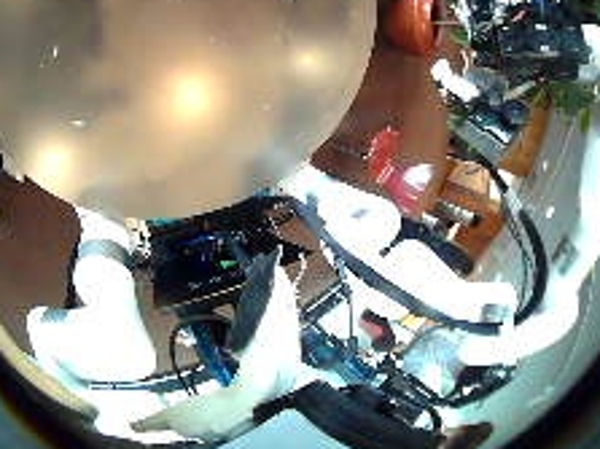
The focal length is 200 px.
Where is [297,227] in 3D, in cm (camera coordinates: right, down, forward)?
(-2.5, 2.7, 199.5)

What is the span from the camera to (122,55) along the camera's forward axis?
0.15m

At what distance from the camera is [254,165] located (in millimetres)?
397

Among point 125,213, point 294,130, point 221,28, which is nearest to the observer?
point 221,28

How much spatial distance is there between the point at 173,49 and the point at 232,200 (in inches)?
11.79

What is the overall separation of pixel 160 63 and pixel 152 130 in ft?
0.33

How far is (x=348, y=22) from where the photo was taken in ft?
1.02

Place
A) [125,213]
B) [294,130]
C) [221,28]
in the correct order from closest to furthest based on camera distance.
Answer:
[221,28] → [125,213] → [294,130]

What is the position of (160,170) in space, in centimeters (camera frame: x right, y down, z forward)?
(-22.8, -6.8, 28.7)

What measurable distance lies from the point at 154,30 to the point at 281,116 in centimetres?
27.8

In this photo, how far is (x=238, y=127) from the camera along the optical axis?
1.065 ft

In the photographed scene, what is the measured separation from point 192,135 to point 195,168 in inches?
2.31

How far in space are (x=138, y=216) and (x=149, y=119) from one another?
0.564 ft

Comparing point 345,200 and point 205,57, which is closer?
point 205,57

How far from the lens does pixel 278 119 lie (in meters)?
0.37

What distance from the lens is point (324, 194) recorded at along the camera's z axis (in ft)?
1.49

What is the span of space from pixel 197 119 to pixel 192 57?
99 millimetres

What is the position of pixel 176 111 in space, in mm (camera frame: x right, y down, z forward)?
(-193, -153, 244)

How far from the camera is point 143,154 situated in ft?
0.83

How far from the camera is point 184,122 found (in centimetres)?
26.3

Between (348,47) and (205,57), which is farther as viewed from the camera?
(348,47)

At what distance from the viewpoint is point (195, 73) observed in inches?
8.80

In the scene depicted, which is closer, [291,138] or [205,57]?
[205,57]
